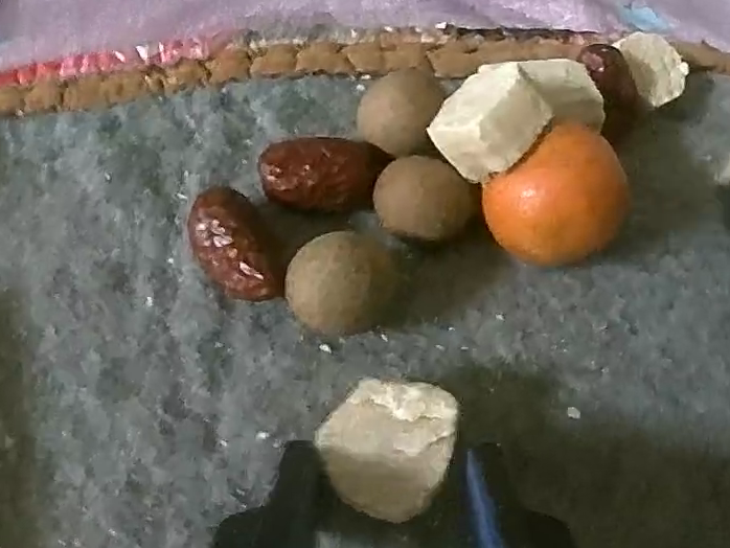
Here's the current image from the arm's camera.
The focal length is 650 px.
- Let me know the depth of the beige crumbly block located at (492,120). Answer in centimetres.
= 13.2
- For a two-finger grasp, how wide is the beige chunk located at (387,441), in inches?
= 1.0
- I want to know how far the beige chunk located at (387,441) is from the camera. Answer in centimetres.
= 11.8
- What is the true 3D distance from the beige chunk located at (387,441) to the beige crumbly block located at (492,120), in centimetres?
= 7.0
